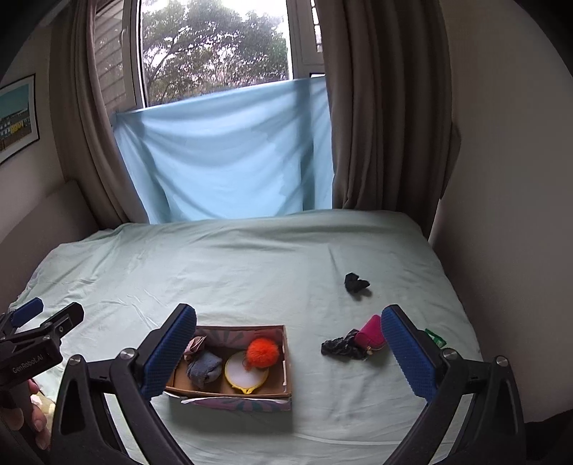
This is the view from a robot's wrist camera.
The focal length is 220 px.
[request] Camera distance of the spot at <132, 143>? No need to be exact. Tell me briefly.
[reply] Roughly 0.95m from the viewpoint.
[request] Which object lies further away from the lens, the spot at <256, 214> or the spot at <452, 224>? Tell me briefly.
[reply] The spot at <256, 214>, it's more distant.
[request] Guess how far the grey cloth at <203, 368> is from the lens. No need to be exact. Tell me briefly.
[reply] 0.40m or so.
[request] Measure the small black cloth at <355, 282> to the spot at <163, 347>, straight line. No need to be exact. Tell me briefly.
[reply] Approximately 0.59m.
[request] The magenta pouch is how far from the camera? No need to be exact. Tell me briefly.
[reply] The depth is 0.44m.
